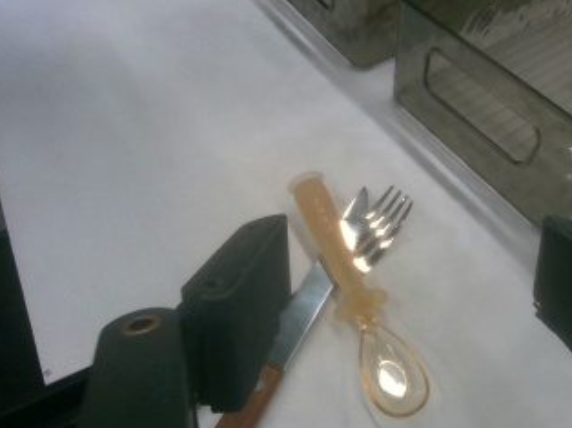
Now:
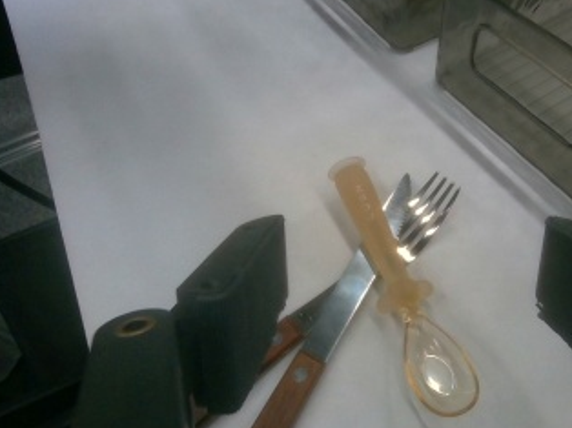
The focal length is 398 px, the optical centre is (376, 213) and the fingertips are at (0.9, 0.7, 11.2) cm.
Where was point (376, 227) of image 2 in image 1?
[334, 239]
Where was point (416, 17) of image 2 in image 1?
[374, 36]
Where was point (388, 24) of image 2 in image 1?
[348, 42]
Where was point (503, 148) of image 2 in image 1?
[456, 162]
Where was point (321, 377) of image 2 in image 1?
[279, 385]
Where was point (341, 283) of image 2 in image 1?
[300, 293]
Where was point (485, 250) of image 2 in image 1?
[437, 260]
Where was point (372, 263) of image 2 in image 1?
[330, 273]
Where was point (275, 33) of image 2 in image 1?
[239, 48]
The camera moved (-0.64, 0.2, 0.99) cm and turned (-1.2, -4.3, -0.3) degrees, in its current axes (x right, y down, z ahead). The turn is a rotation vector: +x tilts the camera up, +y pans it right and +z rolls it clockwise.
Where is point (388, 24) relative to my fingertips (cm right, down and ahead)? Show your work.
In image 1: (348, 42)
Lens distortion: small
With the camera's turn undone = (348, 42) rotated by (1.2, 4.3, 0.3) degrees = (379, 32)
Parallax in x = 379 - 388 = -9 px, too small to triangulate
Depth ~ 28.2 cm
Right of the camera = (x - centre x) * depth / focal length = (388 - 376) * 28.2 / 398 = 0.9 cm
Down from the camera = (y - centre y) * depth / focal length = (24 - 213) * 28.2 / 398 = -13.4 cm
From the fingertips = (right, down, depth) - fingertips = (0.9, -13.4, 28.2) - (0.9, 0.7, 11.2) = (0.0, -14.1, 17.0) cm
Between the fingers? no
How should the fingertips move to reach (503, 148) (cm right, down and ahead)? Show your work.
In image 1: (456, 162)
Lens distortion: small
With the camera's turn undone = (456, 162) rotated by (1.2, 4.3, 0.3) degrees = (488, 153)
Parallax in x = 488 - 503 = -15 px
Pixels from centre = 488 - 376 = 112 px
Depth = (focal length * move right - pixels from centre * move ahead) / parallax = (398 * (-0.64) - 112 * 0.99) / (-15) = (-254.72 - 110.88) / (-15) = -365.6 / (-15) = 24.4 cm
Right of the camera = (x - centre x) * depth / focal length = (503 - 376) * 24.4 / 398 = 7.8 cm
Down from the camera = (y - centre y) * depth / focal length = (148 - 213) * 24.4 / 398 = -4.0 cm
From the fingertips = (right, down, depth) - fingertips = (7.8, -4.0, 24.4) - (0.9, 0.7, 11.2) = (6.9, -4.7, 13.2) cm
Between the fingers? no
